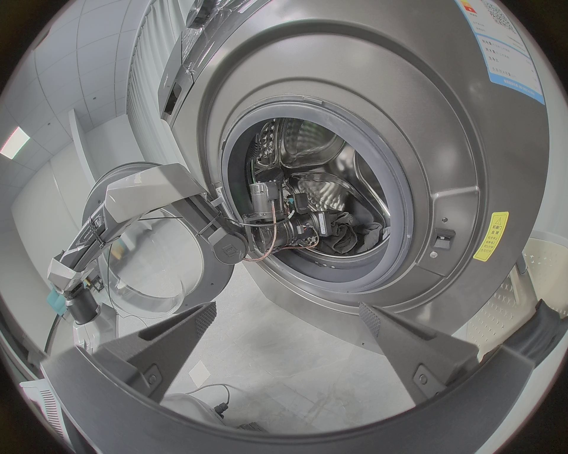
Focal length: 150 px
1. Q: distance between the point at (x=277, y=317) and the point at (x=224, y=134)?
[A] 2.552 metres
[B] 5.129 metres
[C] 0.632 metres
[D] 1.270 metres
C
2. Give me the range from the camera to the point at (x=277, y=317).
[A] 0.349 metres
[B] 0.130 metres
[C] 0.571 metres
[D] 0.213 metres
C
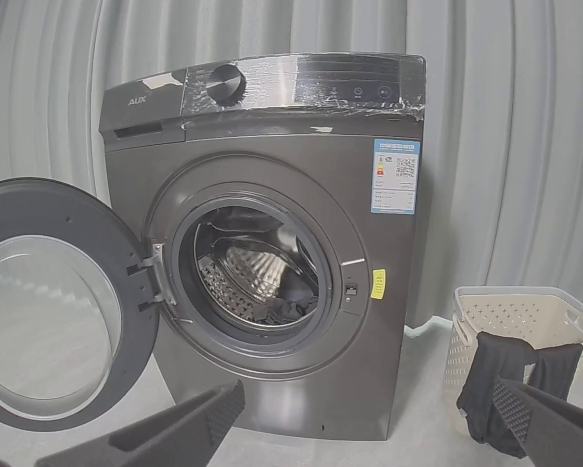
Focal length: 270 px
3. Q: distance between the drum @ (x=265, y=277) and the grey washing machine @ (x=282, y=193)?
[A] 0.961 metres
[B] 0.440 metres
B
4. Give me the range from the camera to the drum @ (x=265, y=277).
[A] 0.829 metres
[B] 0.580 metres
A
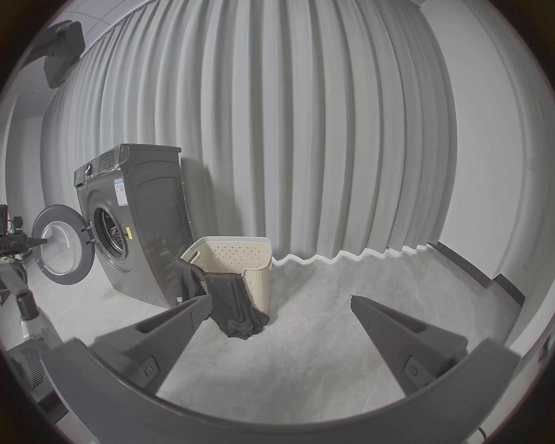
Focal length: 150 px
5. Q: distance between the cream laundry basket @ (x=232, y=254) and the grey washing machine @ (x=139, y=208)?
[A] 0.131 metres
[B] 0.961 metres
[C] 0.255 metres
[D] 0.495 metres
D
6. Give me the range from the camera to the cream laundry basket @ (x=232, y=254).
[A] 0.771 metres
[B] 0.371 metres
A
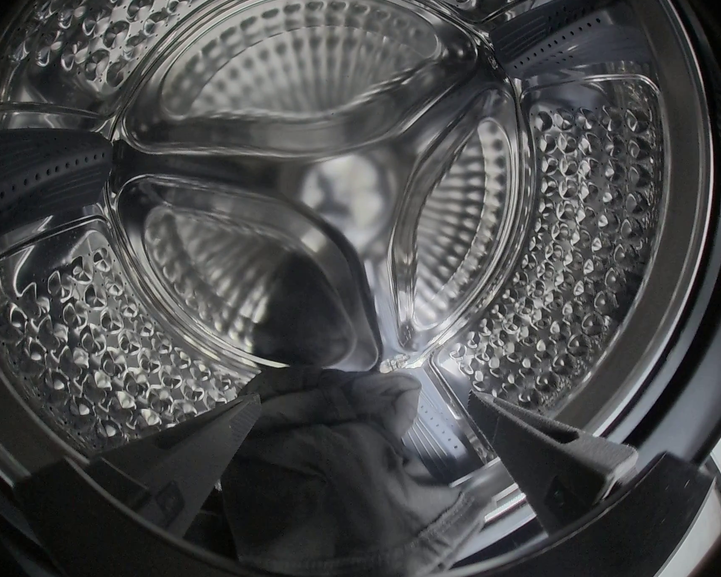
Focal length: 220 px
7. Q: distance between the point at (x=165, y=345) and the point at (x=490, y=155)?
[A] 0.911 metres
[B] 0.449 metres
B
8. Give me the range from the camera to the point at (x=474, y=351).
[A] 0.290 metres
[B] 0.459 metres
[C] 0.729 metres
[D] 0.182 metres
A
